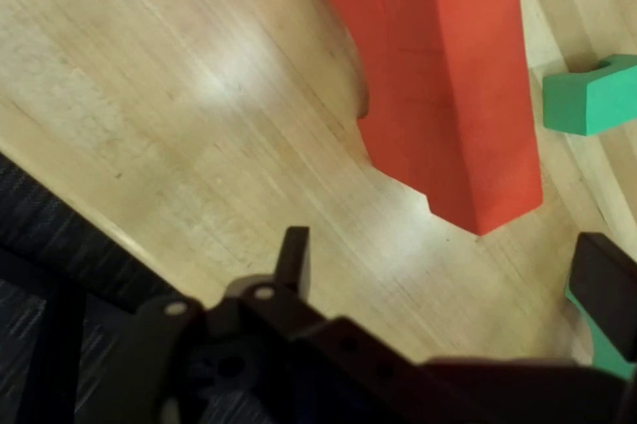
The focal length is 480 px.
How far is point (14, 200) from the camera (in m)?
1.11
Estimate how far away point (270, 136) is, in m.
0.27
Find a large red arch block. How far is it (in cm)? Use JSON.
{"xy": [429, 11], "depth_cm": 16.9}
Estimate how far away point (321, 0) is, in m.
0.26
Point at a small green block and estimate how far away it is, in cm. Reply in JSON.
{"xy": [593, 100], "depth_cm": 31.7}
